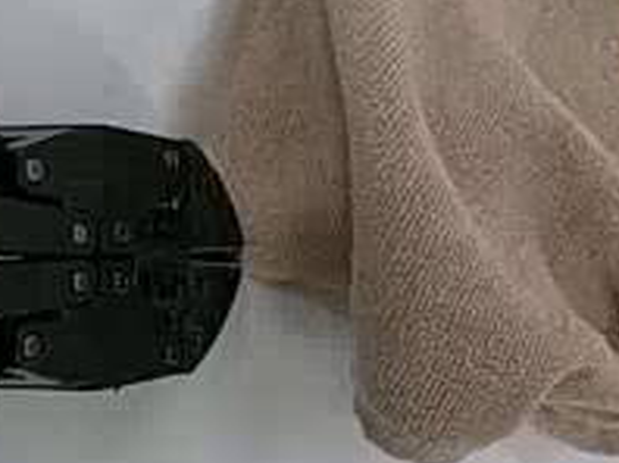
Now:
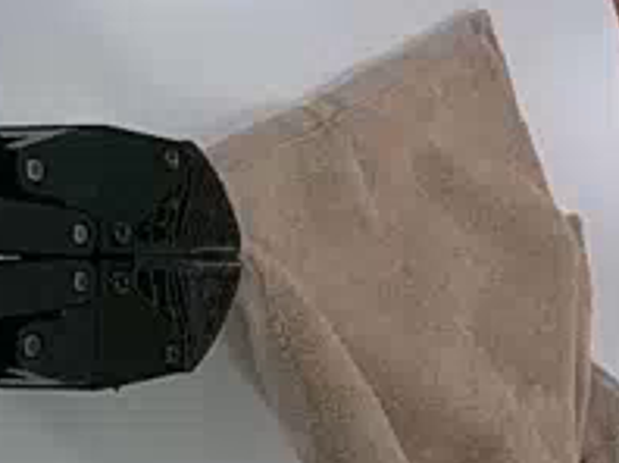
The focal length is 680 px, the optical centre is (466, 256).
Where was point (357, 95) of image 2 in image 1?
out of view
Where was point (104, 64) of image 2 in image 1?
out of view
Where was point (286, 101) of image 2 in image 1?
out of view
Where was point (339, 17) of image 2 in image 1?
out of view
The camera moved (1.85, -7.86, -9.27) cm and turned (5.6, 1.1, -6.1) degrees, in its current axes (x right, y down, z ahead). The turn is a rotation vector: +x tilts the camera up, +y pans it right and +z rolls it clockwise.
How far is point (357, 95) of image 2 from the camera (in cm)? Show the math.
Same point in image 1: out of view, so can't triangulate
Depth ≈ 34.7 cm
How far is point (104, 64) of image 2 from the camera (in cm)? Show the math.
Same point in image 1: out of view, so can't triangulate
Depth ≈ 25.5 cm
